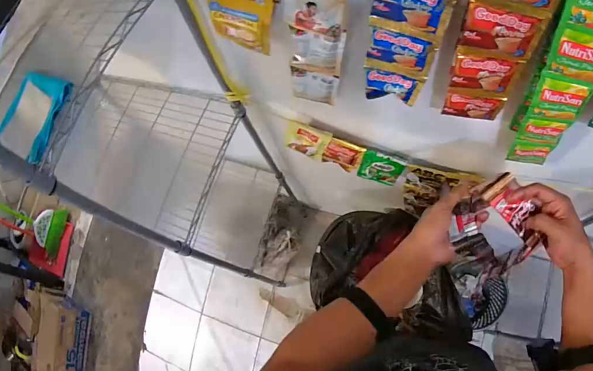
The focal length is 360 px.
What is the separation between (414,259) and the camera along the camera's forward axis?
0.418 meters

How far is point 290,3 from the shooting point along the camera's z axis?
0.383m

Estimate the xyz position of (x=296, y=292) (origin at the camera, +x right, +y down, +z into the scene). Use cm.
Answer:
(-1.5, 46.4, 153.2)

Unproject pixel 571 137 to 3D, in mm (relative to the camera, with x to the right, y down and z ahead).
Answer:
(465, -88, 479)

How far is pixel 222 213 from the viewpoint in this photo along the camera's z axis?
3.744 ft

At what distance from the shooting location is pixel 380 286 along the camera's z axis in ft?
1.354

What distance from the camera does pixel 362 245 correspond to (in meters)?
0.893

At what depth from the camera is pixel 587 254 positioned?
1.078 feet

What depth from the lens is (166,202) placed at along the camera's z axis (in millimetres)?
803

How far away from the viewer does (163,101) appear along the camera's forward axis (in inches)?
32.91

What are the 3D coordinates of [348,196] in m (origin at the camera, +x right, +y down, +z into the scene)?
(0.213, 0.045, 1.448)

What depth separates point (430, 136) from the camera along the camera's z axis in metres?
0.674

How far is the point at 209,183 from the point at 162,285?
111.3cm

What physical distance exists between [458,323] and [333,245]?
1.335ft
